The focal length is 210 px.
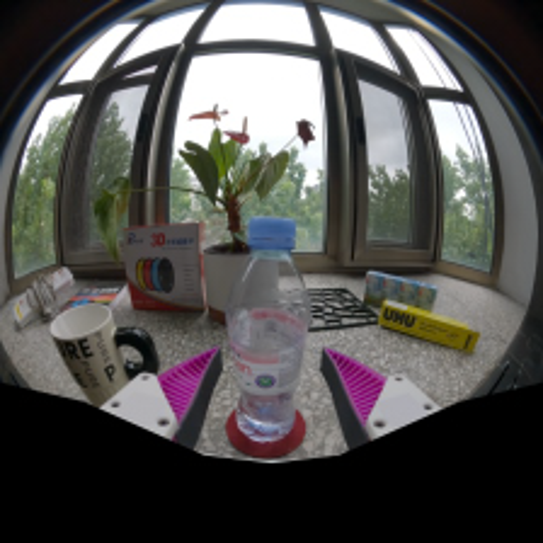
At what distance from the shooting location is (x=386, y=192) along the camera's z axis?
31.10 inches

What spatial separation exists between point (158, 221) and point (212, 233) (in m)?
0.224

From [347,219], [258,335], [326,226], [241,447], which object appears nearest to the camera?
[258,335]

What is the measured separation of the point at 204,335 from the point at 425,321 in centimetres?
44.6

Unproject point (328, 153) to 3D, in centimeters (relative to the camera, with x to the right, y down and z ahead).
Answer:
(22.7, -46.9, 73.8)

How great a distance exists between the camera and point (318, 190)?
2.606 ft

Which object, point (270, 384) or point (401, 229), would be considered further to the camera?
point (401, 229)

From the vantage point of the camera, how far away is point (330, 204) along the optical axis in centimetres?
79.4

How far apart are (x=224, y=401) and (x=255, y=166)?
0.498 m

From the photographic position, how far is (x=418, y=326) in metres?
0.348

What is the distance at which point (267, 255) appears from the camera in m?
0.135

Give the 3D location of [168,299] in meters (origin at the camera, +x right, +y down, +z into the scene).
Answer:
(-0.251, 0.069, 0.469)

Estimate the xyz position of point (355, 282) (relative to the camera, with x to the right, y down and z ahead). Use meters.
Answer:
(0.303, 0.042, 0.732)

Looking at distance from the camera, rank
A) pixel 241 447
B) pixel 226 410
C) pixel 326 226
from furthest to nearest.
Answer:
pixel 326 226 > pixel 226 410 > pixel 241 447

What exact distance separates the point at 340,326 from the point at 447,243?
3.225ft

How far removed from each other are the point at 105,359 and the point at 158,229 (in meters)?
0.347

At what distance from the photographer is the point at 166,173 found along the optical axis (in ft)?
2.228

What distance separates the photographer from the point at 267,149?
72.4 centimetres

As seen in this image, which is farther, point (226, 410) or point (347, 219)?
point (347, 219)

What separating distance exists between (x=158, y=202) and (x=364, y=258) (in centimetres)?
83.9

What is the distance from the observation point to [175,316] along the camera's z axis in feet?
1.494

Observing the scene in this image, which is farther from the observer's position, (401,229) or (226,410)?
(401,229)

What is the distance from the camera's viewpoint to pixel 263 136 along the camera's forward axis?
710mm
